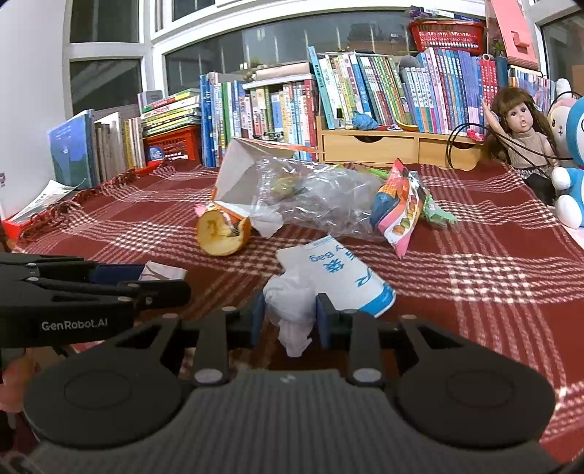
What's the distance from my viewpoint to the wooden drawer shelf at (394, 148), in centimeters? About 60.6 cm.
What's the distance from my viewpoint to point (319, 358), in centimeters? About 14.9 cm.
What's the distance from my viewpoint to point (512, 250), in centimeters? About 22.0 cm.
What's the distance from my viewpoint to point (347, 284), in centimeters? About 21.1 cm.
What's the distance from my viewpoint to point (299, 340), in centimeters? About 12.5 cm.
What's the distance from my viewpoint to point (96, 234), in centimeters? About 35.3 cm.
